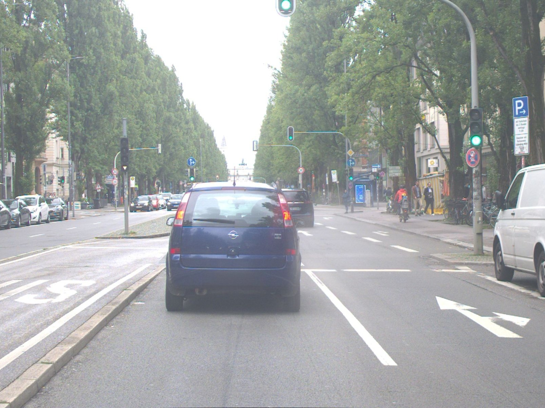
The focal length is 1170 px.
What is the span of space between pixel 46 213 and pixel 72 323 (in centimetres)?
5130

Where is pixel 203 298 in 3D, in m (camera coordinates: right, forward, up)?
(-0.84, 14.21, -1.14)

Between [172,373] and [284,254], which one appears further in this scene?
[284,254]

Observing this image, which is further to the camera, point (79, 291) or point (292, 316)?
point (79, 291)

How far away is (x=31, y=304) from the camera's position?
14.4m

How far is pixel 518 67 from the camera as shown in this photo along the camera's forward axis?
39.0 meters

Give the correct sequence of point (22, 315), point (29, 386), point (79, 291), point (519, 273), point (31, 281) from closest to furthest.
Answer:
point (29, 386)
point (22, 315)
point (79, 291)
point (31, 281)
point (519, 273)

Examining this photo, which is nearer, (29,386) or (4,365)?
(29,386)

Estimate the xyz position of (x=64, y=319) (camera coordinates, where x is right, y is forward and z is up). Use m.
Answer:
(-2.28, 12.72, -1.25)

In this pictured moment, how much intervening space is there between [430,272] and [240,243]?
864 centimetres

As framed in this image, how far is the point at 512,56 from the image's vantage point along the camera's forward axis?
43.1 metres

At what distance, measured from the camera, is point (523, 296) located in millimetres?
17074

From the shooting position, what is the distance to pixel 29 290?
16.2 m

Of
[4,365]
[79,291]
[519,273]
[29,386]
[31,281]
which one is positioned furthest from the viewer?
[519,273]

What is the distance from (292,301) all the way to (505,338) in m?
3.08

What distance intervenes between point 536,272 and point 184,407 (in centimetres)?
1100

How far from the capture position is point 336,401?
27.7 feet

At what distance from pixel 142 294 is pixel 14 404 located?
8.19 metres

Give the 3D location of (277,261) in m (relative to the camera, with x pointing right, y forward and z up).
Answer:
(0.06, 13.69, -0.68)

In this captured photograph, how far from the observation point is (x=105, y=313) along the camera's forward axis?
43.5ft

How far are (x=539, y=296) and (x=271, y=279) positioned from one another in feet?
17.1

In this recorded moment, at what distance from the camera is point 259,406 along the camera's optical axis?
27.0ft

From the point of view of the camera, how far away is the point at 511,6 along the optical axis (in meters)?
38.2
